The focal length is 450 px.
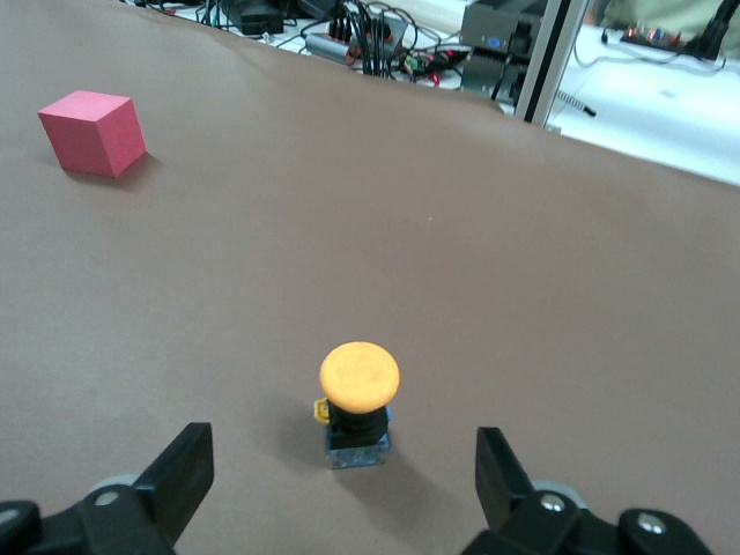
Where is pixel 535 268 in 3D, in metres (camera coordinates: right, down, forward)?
(0.144, -0.012, 0.397)

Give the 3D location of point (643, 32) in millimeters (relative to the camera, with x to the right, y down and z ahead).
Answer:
(610, -564, 1004)

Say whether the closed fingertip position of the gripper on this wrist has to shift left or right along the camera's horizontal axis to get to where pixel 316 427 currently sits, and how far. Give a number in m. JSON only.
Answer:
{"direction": "left", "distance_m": 0.025}

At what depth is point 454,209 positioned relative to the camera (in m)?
0.45

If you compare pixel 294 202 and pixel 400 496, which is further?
pixel 294 202

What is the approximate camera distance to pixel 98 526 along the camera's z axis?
3.69 inches

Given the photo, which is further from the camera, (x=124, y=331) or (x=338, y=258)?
(x=338, y=258)

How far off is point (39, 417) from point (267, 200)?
0.26 meters

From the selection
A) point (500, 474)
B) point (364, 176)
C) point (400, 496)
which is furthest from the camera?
point (364, 176)

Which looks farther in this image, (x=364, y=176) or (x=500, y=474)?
(x=364, y=176)

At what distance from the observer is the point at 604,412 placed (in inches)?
11.61

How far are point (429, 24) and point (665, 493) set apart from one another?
98.6 cm

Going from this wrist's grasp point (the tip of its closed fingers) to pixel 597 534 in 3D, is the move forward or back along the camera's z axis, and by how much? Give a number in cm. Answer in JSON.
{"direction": "back", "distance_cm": 6.4}

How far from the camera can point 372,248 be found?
0.40 m

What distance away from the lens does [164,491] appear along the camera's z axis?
0.12m

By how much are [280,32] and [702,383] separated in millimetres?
898

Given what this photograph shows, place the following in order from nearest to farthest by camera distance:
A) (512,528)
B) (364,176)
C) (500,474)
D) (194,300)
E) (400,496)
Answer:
1. (512,528)
2. (500,474)
3. (400,496)
4. (194,300)
5. (364,176)

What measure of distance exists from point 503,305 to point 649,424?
12.7 cm

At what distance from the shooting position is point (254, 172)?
0.48 metres

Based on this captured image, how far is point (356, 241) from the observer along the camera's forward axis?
0.41m

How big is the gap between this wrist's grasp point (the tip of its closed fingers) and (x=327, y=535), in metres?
0.10

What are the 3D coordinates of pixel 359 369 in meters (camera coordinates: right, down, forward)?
(-0.007, 0.042, 0.217)

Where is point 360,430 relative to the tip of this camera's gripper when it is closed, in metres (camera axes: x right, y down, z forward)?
(0.003, 0.015, 0.068)

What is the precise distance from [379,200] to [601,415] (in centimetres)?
27.6

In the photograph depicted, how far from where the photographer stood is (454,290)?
1.209 ft

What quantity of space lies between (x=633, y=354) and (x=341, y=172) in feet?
1.07

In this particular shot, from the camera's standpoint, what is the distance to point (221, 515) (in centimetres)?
23.4
